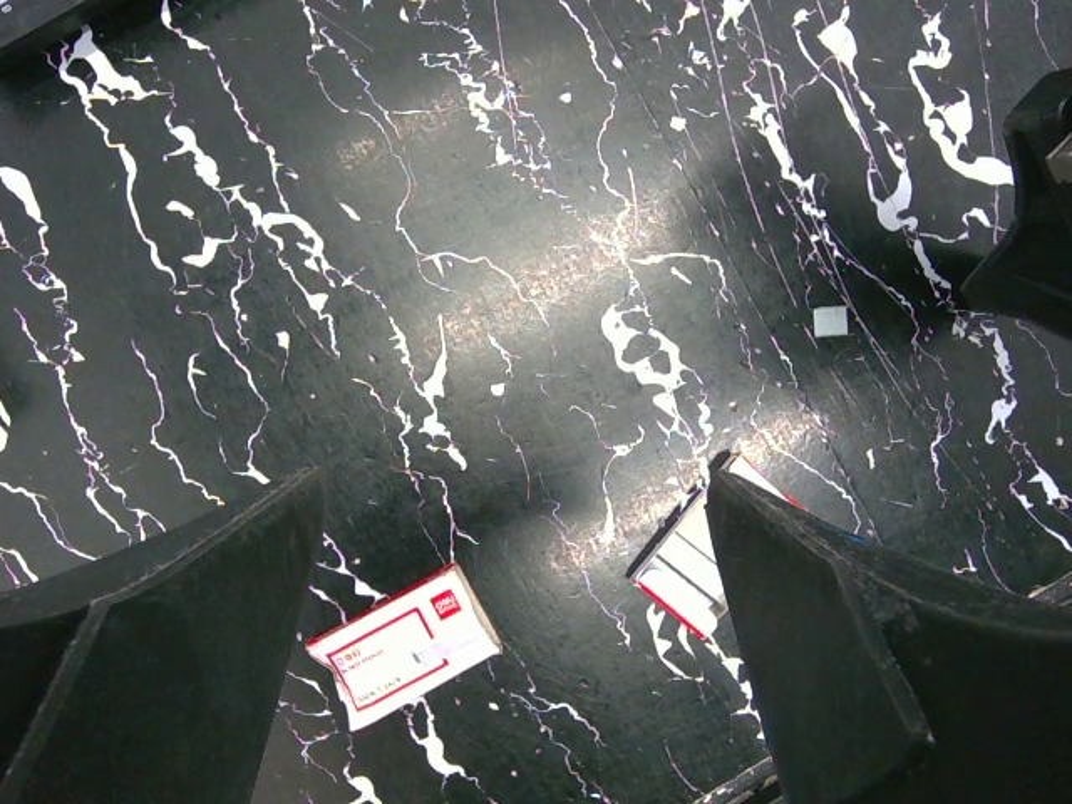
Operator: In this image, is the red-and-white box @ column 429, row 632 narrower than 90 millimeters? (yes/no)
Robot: yes
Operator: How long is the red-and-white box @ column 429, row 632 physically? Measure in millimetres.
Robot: 64 millimeters
